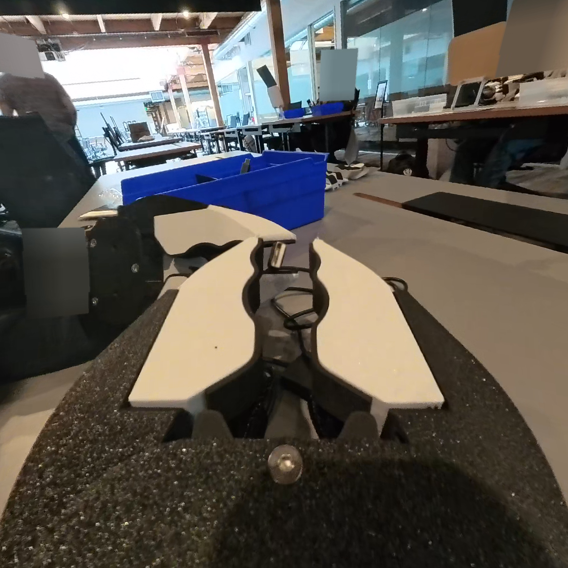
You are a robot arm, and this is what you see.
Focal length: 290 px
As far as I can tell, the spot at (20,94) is 1.94 m from the camera.
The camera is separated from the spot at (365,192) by 0.59 m.
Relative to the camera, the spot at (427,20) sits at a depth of 3.59 m.
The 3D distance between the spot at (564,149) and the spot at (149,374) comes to 2.64 m.
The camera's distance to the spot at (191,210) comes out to 0.18 m.
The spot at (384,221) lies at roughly 0.44 m from the camera.
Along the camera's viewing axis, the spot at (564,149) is 1.77 m out.
